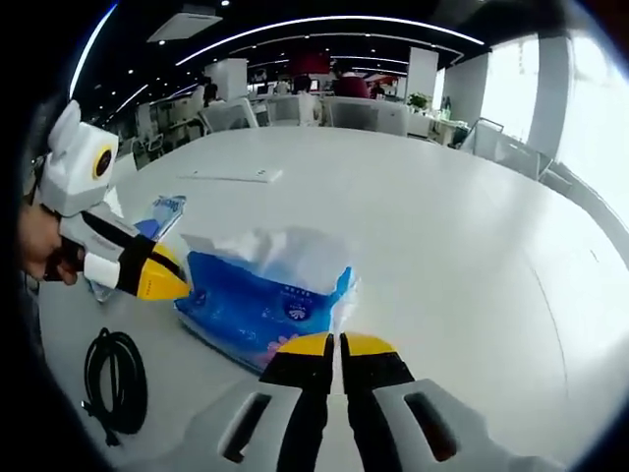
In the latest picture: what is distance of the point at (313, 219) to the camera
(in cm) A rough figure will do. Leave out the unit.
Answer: 29
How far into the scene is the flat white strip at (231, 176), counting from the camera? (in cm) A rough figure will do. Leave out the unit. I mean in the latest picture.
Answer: 41
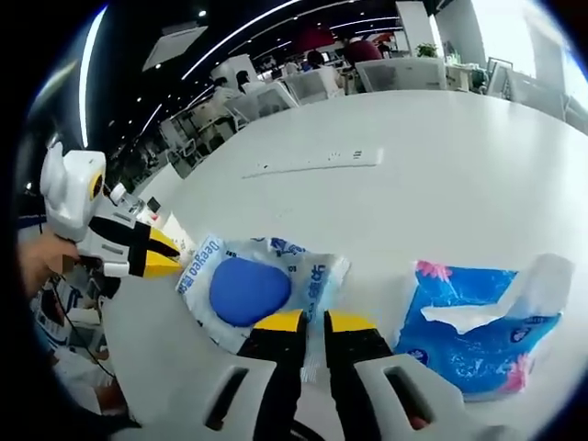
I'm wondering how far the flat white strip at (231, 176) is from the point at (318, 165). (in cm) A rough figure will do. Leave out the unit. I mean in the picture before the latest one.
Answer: 20
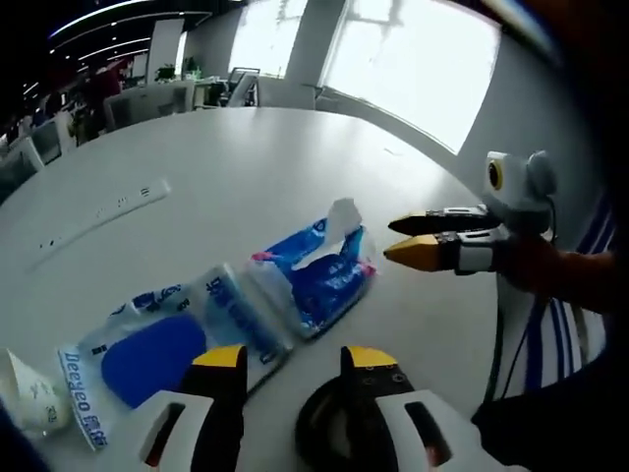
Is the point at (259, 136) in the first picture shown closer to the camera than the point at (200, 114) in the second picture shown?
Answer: Yes.
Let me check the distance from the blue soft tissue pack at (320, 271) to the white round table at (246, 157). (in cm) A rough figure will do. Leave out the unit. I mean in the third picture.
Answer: 32
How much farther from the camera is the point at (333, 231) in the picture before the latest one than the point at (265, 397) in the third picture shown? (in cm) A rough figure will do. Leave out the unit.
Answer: 9
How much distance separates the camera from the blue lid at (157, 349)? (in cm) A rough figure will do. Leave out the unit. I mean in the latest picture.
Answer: 14
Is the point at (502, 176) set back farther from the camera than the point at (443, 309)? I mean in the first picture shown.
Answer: Yes.
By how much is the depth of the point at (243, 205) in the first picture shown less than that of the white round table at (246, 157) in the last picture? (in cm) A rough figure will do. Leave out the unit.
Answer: 9
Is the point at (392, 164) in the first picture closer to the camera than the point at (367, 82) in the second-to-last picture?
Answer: Yes.
